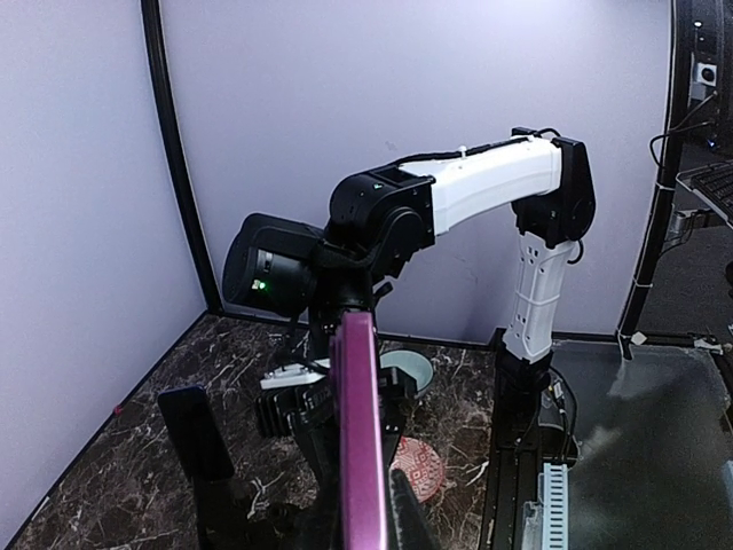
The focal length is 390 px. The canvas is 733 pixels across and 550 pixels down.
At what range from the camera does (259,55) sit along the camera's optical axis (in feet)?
2.211

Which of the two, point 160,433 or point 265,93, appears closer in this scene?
point 160,433

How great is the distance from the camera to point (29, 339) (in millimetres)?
510

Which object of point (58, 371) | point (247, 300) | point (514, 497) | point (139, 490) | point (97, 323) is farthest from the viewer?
point (97, 323)

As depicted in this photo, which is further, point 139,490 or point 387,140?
point 387,140

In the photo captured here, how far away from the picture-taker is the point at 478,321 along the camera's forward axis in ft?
2.734

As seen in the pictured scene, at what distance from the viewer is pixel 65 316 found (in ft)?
1.934

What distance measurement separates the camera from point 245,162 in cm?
80.9

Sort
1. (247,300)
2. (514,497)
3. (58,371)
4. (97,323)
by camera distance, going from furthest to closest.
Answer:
1. (97,323)
2. (58,371)
3. (514,497)
4. (247,300)

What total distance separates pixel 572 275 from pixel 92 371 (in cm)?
98.6

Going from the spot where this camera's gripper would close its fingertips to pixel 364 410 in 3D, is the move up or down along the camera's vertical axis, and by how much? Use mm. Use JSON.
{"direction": "up", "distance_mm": 26}

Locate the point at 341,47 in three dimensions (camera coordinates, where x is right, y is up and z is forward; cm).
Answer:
(-2.8, 41.1, 62.6)

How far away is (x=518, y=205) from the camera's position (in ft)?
1.508

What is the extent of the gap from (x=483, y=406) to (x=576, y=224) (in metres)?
0.378

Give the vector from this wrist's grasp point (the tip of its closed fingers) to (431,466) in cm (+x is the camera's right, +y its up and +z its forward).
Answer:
(10.4, -22.1, 42.4)

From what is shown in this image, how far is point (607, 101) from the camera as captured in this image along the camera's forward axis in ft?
1.733

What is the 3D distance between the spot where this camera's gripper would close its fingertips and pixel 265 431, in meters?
0.131

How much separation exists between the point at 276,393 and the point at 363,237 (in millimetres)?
137

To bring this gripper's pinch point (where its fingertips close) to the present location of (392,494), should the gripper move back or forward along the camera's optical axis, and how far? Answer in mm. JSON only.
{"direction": "back", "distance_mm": 18}

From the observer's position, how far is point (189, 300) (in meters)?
0.946

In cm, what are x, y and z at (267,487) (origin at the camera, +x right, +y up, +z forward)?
(-13.9, -32.6, 53.8)

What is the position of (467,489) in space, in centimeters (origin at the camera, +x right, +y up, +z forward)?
(16.4, -31.5, 50.9)

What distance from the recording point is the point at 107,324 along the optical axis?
689mm

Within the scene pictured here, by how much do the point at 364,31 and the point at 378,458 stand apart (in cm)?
70.3

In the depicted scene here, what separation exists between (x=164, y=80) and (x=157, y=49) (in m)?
0.076

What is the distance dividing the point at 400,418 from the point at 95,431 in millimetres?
705
